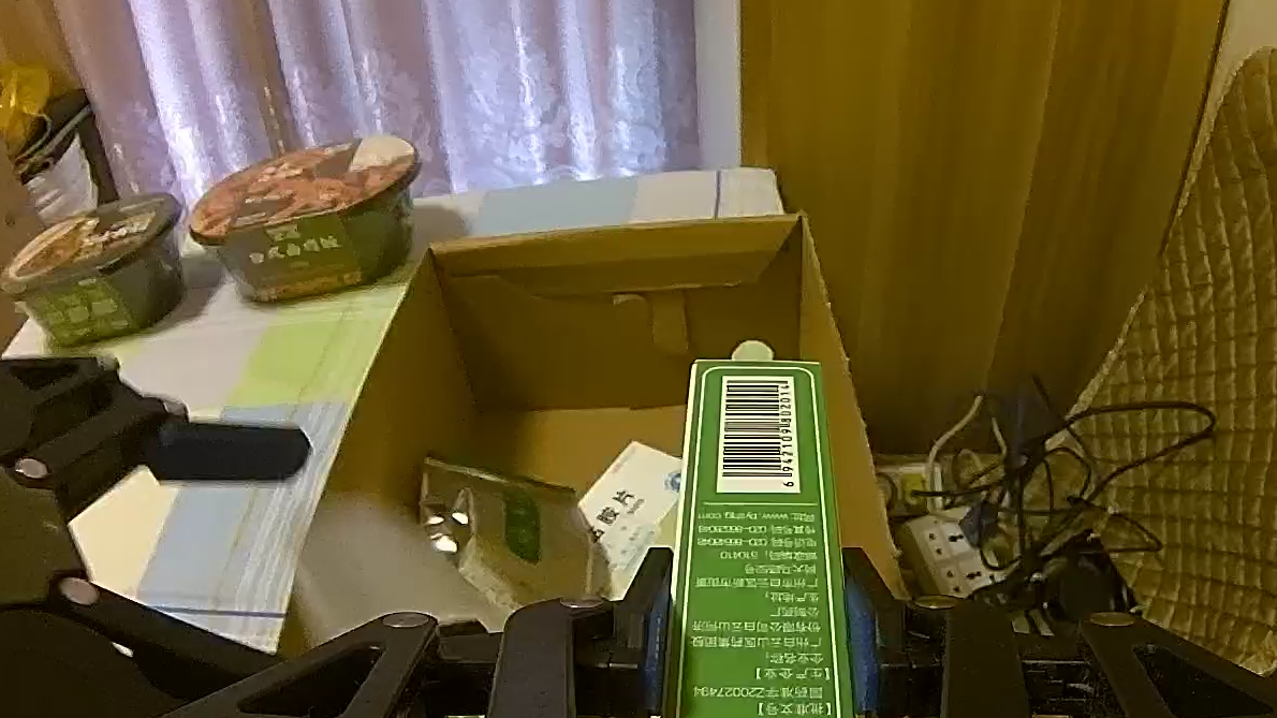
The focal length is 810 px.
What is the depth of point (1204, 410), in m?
0.676
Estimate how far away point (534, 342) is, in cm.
46.0
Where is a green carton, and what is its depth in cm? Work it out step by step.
Location: (758, 554)
Edge pixels: (673, 570), (842, 570)
Size in pixels = 842 - 673 = 169 px
Real size ≈ 2.6 cm
Depth = focal length * real size / size in pixels = 810 * 2.6 / 169 = 12.5 cm
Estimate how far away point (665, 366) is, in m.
0.478
